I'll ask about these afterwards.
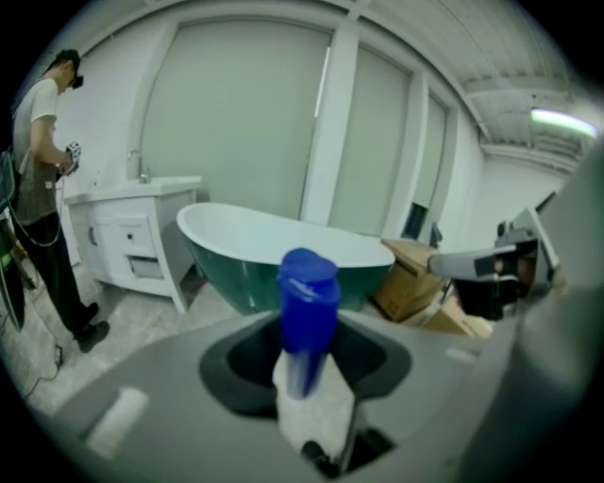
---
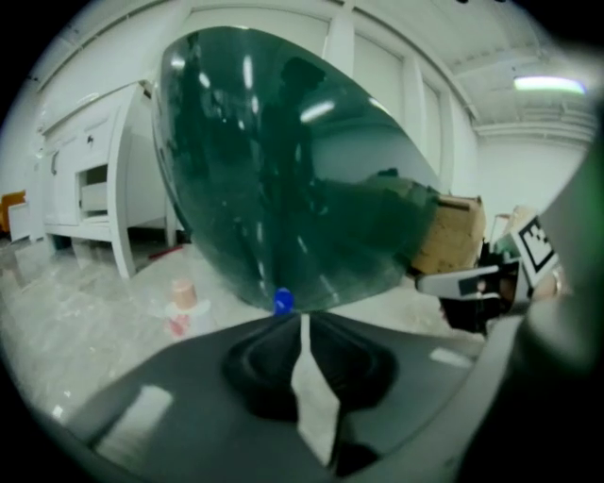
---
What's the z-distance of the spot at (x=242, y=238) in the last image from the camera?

Maybe 25.3 cm.

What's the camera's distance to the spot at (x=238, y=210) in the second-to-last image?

Roughly 87.3 cm from the viewpoint.

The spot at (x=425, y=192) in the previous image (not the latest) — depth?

I'd say 150.1 cm.

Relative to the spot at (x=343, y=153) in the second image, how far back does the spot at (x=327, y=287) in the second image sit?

15.4 cm farther.

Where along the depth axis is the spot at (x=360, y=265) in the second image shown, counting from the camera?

The spot at (x=360, y=265) in the second image shown sits about 38.1 cm away.

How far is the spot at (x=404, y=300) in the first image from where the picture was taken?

The camera is 81.6 cm from the spot at (x=404, y=300) in the first image.

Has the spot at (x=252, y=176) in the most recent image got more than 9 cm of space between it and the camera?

Yes

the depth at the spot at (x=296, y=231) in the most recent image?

It's 26.2 cm away.

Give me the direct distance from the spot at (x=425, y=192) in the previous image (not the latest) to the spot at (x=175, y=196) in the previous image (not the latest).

The distance is about 252.4 cm.

